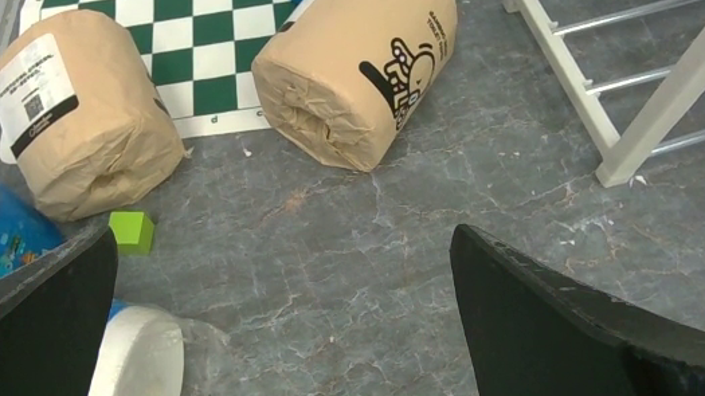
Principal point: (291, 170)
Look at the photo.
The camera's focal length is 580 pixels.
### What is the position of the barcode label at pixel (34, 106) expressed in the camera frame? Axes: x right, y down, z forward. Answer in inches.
(-6.7, -1.7, 15.1)

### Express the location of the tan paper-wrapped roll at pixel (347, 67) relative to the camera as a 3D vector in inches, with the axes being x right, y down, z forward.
(1.3, -2.5, 14.2)

